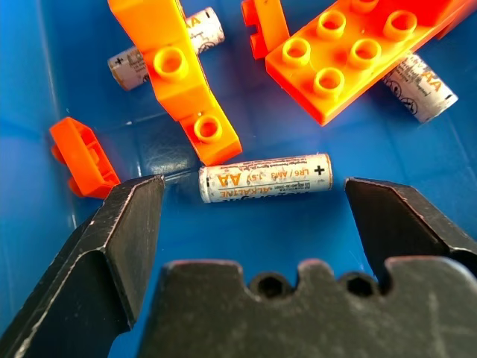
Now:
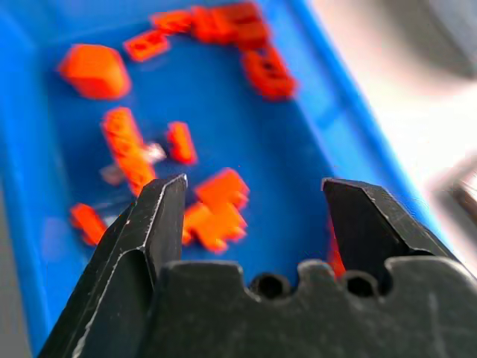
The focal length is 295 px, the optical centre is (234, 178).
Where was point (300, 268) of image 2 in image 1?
on the gripper
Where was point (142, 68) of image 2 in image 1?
out of view
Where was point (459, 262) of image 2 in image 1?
on the gripper
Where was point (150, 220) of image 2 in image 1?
on the gripper
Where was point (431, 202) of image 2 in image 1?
out of view
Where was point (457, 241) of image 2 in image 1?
out of view
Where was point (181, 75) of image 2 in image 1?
out of view
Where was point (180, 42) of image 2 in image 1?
out of view
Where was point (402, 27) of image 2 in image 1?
out of view
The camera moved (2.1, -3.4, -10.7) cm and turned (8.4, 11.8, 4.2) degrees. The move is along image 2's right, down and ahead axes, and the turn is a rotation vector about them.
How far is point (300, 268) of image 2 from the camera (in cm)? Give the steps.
In image 1: it moves with the camera, so can't triangulate
Depth ≈ 5.7 cm
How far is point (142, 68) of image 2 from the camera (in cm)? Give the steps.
In image 1: out of view, so can't triangulate
Depth ≈ 24.0 cm
